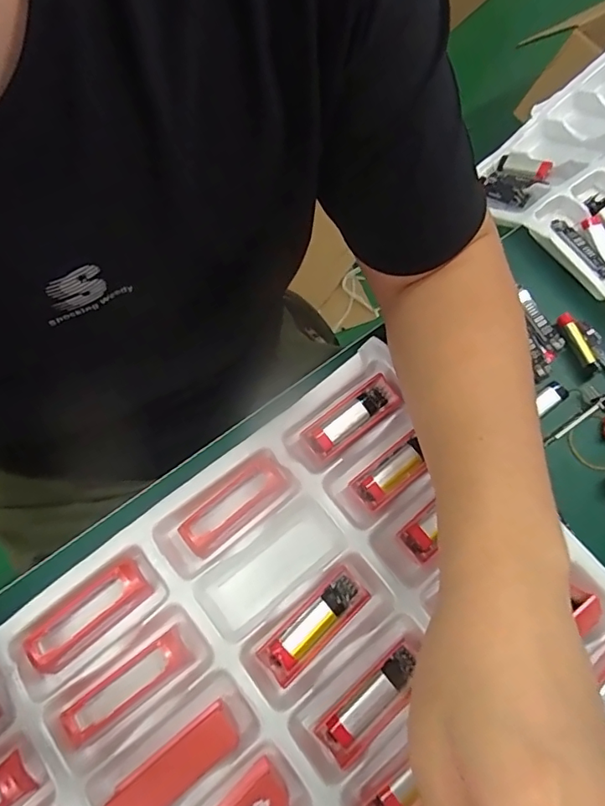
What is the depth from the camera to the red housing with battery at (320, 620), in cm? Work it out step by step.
Opposite edges: (356, 580), (270, 672)
Actual span parallel to the image plane ≈ 8.3 cm
Span in the image = √((356 - 270)² + (672 - 580)²) = 126 px
Focal length ≈ 500 px
Distance from the camera = focal length · actual span / span in the image = 500 · 8.3 / 126 = 32.9 cm
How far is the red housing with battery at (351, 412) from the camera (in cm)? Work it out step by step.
Opposite edges: (310, 448), (391, 385)
Actual span parallel to the image plane ≈ 7.8 cm
Span in the image = √((391 - 310)² + (448 - 385)²) = 103 px
Distance from the camera = focal length · actual span / span in the image = 500 · 7.8 / 103 = 37.9 cm
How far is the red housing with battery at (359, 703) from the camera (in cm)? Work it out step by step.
Opposite edges: (418, 644), (325, 746)
Actual span parallel to the image plane ≈ 8.6 cm
Span in the image = √((418 - 325)² + (746 - 644)²) = 138 px
Distance from the camera = focal length · actual span / span in the image = 500 · 8.6 / 138 = 31.2 cm
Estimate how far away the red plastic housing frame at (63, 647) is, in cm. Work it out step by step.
Opposite edges: (28, 661), (140, 569)
Actual span parallel to the image plane ≈ 9.4 cm
Span in the image = √((140 - 28)² + (661 - 569)²) = 145 px
Distance from the camera = focal length · actual span / span in the image = 500 · 9.4 / 145 = 32.4 cm
